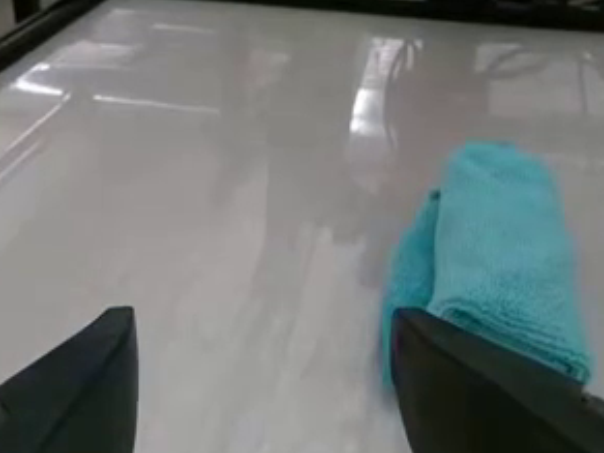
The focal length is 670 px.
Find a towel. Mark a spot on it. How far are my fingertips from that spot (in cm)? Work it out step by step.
Where the fingertips would meet: pixel (268, 350), depth ≈ 11.0 cm
Towel: pixel (495, 259), depth ≈ 26.5 cm
Forward = object depth − fingertip depth = 26.5 − 11.0 = 15.5 cm
Right of the fingertips ≈ 10.4 cm
Down from the fingertips ≈ -0.9 cm
Straight-line distance = √(forward² + right² + down²) = √(15.5² + 10.4² + (-0.9)²) = 18.7 cm
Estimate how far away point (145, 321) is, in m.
0.314
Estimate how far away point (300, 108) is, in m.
0.504
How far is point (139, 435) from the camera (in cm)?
26.0
